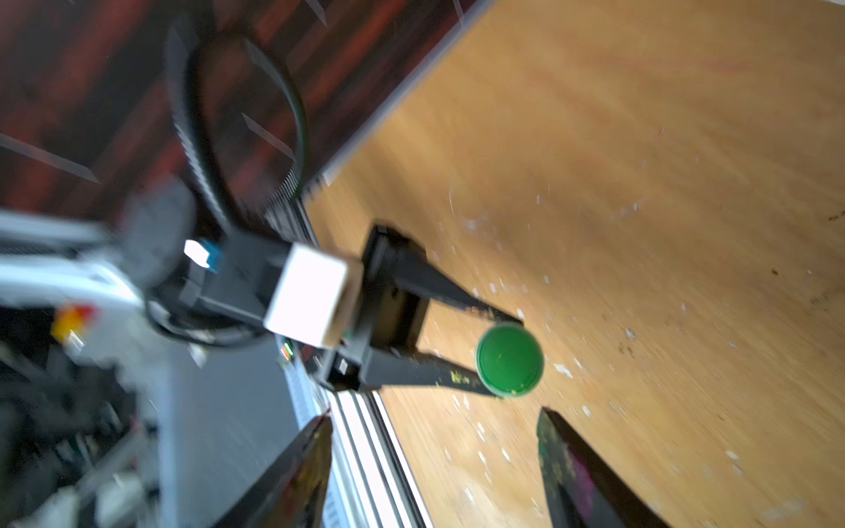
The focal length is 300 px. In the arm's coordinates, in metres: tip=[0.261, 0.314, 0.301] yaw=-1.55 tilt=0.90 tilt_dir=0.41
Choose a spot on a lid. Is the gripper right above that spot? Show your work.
Lid: at (508, 359)
Where the gripper would land: (538, 392)
Gap right in the image ≈ 0.017 m (measured parallel to the ground, though from here the point appears left of the landing spot)
Gap up in the image ≈ 0.023 m
Image right, in the arm's axes = (cos(yaw), sin(yaw)) = (cos(-1.55), sin(-1.55)) = (0.021, -1.000)
Image up, in the arm's axes = (-sin(yaw), cos(yaw)) = (1.000, 0.021)
Move = gap right * image right + gap up * image up = 0.017 * (0.021, -1.000) + 0.023 * (1.000, 0.021) = (0.023, -0.017) m
Target = tip + move = (0.261, 0.314) + (0.023, -0.017) = (0.284, 0.297) m
Distance to move = sqrt(0.023^2 + (-0.017)^2) = 0.029 m
Lined up (within 0.02 m)? 0.029 >= 0.02, so no
